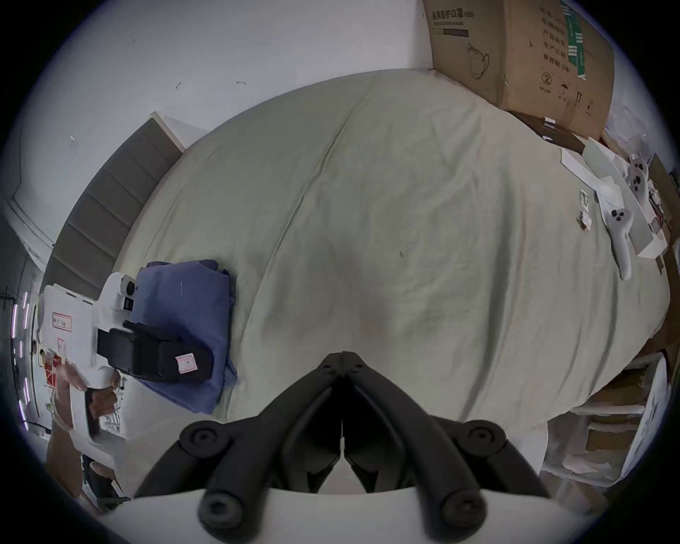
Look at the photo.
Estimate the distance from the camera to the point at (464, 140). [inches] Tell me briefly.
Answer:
Roughly 9.4 in from the viewpoint.
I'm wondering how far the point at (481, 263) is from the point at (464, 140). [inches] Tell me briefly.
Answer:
Estimated: 9.1 in.
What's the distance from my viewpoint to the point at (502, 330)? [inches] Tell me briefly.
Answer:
That's 5.1 in.
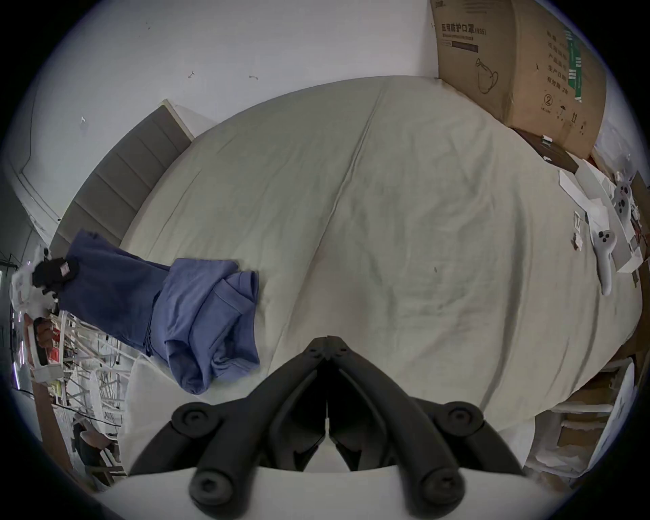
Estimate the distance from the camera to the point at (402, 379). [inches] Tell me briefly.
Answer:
Roughly 5.6 in from the viewpoint.
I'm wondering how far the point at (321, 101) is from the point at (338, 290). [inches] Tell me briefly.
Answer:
Estimated: 25.4 in.
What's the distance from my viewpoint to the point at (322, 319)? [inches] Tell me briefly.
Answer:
That's 7.3 in.
